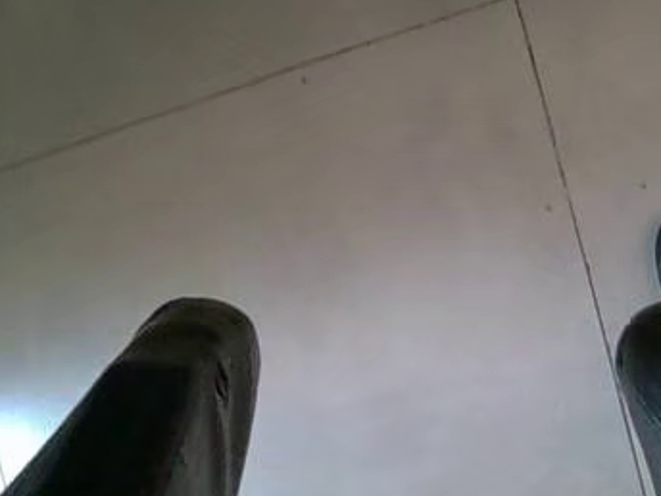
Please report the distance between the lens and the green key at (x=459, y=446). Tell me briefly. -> I can't see the green key here.
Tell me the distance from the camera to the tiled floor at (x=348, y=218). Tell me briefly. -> I'd say 65.2 centimetres.
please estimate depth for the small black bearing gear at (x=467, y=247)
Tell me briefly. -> I can't spot any small black bearing gear.
